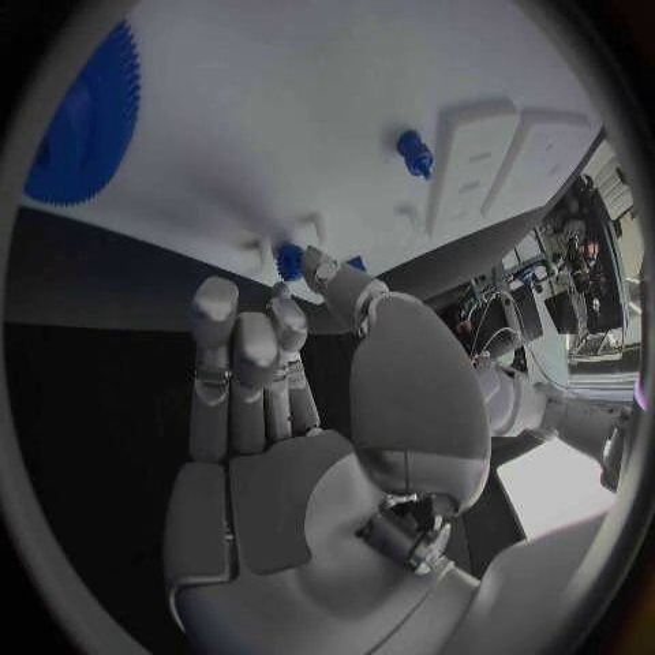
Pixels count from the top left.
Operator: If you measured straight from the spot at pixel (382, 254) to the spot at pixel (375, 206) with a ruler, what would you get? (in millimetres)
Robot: Estimated: 80 millimetres.
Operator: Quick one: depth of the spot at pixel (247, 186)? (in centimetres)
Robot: The spot at pixel (247, 186) sits about 8.2 centimetres away.
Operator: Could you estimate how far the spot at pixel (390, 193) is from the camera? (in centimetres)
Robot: It's about 11.3 centimetres away.
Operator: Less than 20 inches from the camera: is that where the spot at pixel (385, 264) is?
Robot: Yep
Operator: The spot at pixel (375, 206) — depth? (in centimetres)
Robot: I'd say 12.4 centimetres.
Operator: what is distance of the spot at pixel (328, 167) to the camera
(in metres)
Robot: Estimated at 0.085 metres.
